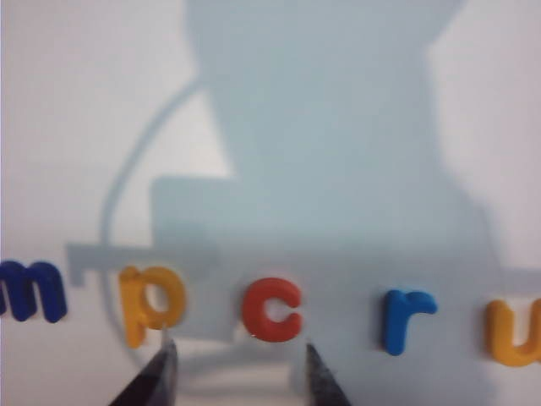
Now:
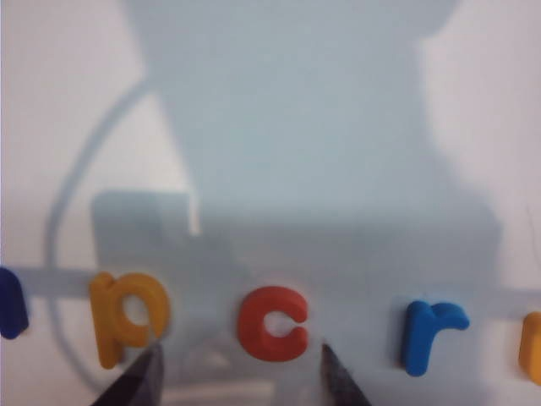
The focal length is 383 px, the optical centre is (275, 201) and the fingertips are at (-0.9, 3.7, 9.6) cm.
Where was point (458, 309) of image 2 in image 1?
[428, 297]
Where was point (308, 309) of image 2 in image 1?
[302, 296]
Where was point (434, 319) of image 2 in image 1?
[407, 305]
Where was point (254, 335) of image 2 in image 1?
[255, 319]
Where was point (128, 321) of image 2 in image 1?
[151, 308]
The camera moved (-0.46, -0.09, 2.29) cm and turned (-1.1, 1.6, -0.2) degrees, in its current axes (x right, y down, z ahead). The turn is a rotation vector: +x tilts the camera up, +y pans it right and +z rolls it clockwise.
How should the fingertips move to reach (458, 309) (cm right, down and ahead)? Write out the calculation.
Same point in image 1: (428, 297)
Lens distortion: small
With the camera's turn undone = (428, 297) rotated by (1.1, -1.6, 0.2) degrees = (415, 289)
Disparity in x = 415 - 458 = -43 px
Pixels from centre = 415 - 275 = 140 px
Depth = (focal length * move right - pixels from centre * move ahead) / disparity = (383 * (-0.46) - 140 * 2.29) / (-43) = (-176.18 - 320.6) / (-43) = -496.78 / (-43) = 11.6 cm
Right of the camera = (x - centre x) * depth / focal length = (458 - 275) * 11.6 / 383 = 5.5 cm
Down from the camera = (y - centre y) * depth / focal length = (309 - 201) * 11.6 / 383 = 3.3 cm
From the fingertips = (right, down, depth) - fingertips = (5.5, 3.3, 11.6) - (-0.9, 3.7, 9.6) = (6.4, -0.4, 2.0) cm
Between the fingers? no
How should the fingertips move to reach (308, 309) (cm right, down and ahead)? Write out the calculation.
Same point in image 1: (302, 296)
Lens distortion: small
With the camera's turn undone = (302, 296) rotated by (1.1, -1.6, 0.2) degrees = (291, 288)
Disparity in y = 288 - 309 = -21 px
Pixels from centre = 288 - 201 = 87 px
Depth = (focal length * move down - pixels from centre * move ahead) / disparity = (383 * (-0.09) - 87 * 2.29) / (-21) = (-34.47 - 199.23) / (-21) = -233.7 / (-21) = 11.1 cm
Right of the camera = (x - centre x) * depth / focal length = (308 - 275) * 11.1 / 383 = 1.0 cm
Down from the camera = (y - centre y) * depth / focal length = (309 - 201) * 11.1 / 383 = 3.1 cm
From the fingertips = (right, down, depth) - fingertips = (1.0, 3.1, 11.1) - (-0.9, 3.7, 9.6) = (1.9, -0.6, 1.5) cm
Between the fingers? no
